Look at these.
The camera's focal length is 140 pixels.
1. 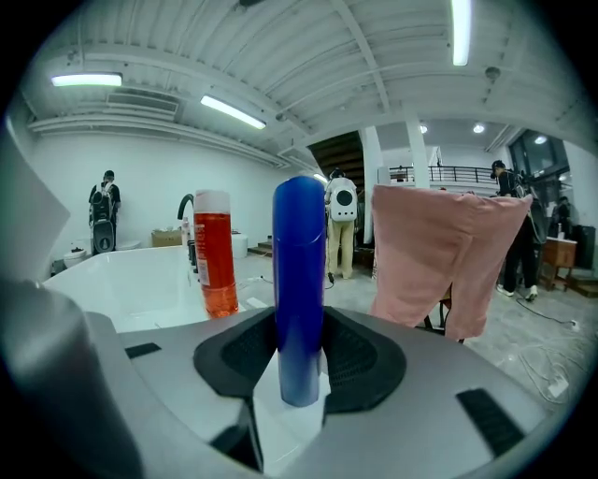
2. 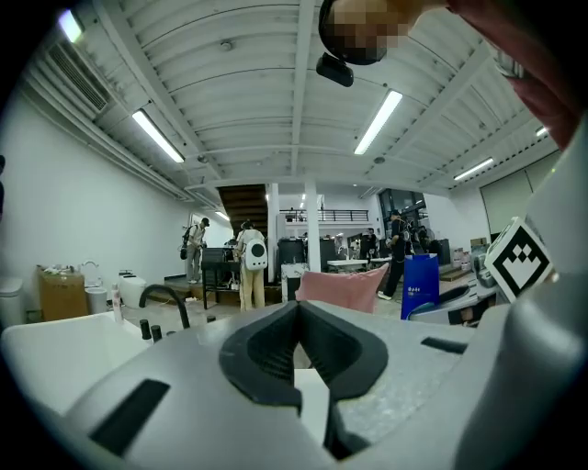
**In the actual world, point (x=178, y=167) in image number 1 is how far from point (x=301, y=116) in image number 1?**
267 centimetres

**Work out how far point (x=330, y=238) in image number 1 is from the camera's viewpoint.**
182 centimetres

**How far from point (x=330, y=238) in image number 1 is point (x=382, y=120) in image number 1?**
232 centimetres

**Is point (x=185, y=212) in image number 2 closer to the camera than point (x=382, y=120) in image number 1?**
no

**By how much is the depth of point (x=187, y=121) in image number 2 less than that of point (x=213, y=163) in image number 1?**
128 centimetres

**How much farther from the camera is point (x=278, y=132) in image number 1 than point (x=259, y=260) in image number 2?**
101 centimetres

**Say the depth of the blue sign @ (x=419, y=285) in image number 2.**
16 centimetres

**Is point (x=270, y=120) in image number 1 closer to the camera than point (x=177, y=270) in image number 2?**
yes

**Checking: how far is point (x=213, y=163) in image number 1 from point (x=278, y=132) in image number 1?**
165 centimetres

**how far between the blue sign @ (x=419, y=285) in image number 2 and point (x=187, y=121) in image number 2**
279 centimetres

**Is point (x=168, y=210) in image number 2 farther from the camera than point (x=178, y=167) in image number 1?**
yes

